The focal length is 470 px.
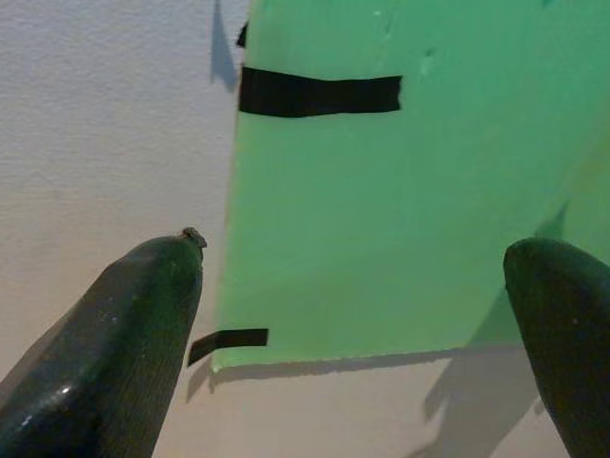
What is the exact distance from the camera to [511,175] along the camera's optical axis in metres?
0.23

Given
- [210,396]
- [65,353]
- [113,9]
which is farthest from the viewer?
[210,396]

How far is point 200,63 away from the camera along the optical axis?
17.5 centimetres

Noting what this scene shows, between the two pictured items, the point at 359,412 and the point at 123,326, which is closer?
the point at 123,326

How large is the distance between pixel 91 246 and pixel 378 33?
15.9 cm

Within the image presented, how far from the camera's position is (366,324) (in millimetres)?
294

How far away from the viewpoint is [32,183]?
19.6cm

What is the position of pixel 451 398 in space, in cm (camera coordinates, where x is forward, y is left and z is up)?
(39.6, -12.4, -14.3)

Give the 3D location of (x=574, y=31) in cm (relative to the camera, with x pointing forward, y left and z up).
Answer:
(19.2, -11.5, 8.5)

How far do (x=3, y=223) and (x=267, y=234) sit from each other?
11.5 cm

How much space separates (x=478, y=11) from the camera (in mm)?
176

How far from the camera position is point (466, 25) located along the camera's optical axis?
17.9 centimetres

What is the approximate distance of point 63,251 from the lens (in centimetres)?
22.1

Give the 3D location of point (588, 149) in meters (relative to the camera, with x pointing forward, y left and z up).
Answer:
(0.234, -0.146, 0.041)

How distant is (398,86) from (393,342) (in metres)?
0.19

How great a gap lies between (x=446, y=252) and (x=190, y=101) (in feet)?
0.53

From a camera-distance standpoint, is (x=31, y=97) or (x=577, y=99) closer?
(x=31, y=97)

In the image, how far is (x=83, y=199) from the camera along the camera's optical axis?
20.5cm

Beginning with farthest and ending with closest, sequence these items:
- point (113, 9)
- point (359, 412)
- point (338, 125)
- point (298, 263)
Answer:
point (359, 412)
point (298, 263)
point (338, 125)
point (113, 9)

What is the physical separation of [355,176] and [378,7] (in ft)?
0.24

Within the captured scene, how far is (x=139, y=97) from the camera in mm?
181

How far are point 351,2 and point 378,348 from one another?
0.742ft
